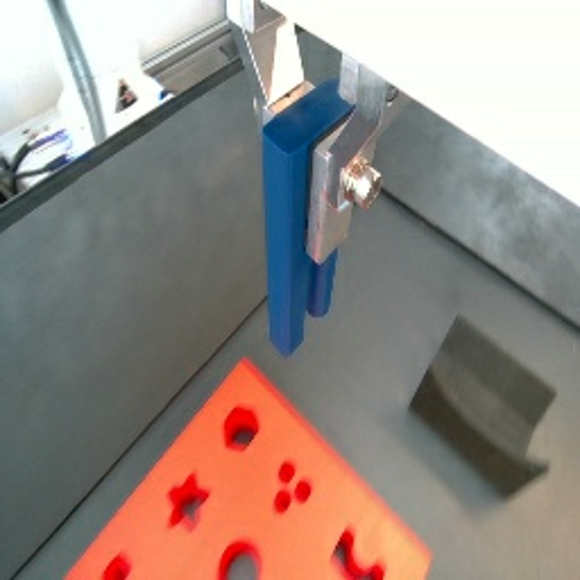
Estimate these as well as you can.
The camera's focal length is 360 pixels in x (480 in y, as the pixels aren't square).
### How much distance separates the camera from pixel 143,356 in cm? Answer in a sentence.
From the viewpoint of this photo, pixel 143,356 is 40.2 cm away.

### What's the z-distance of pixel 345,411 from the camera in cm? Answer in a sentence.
The range from the camera to pixel 345,411 is 42.1 cm.

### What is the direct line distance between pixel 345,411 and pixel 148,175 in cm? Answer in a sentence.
Measured in 3D, the distance from pixel 345,411 to pixel 148,175 is 30.8 cm.

